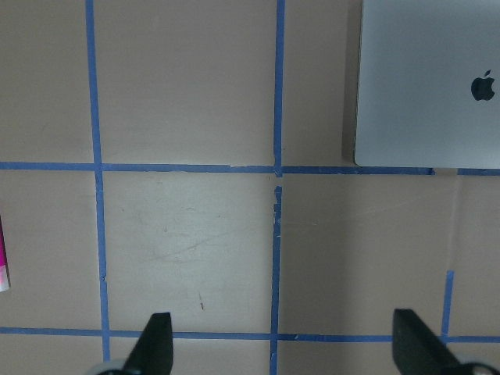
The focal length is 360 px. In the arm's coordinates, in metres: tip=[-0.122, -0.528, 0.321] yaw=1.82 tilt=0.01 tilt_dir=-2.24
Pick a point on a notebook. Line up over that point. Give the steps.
Notebook: at (429, 78)
Where the gripper would land: (264, 205)
Offset right in the image ≈ 0.208 m
Offset up in the image ≈ 0.160 m
Image right, in the arm's axes = (cos(yaw), sin(yaw)) = (cos(1.82), sin(1.82)) = (-0.247, 0.969)
Image up, in the arm's axes = (-sin(yaw), cos(yaw)) = (-0.969, -0.247)
Move = offset right × image right + offset up × image up = 0.208 × (-0.247, 0.969) + 0.160 × (-0.969, -0.247) = (-0.206, 0.162) m
New position = tip + move = (-0.122, -0.528) + (-0.206, 0.162) = (-0.328, -0.366) m
Length of the move = √((-0.206)² + 0.162²) = 0.262 m
Lined up to begin with (within 0.02 m)? 0.262 ≥ 0.02, so no
